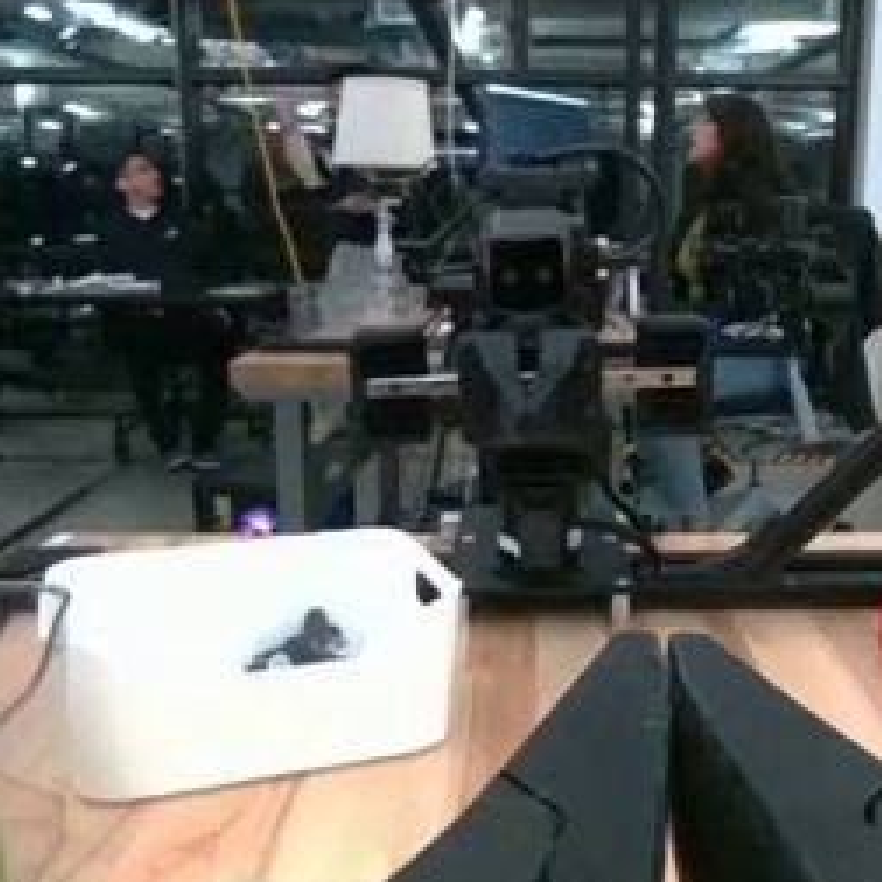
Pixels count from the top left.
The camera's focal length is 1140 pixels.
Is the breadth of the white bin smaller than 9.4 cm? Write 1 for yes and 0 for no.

0

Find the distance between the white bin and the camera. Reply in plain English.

Maybe 51.3 cm.

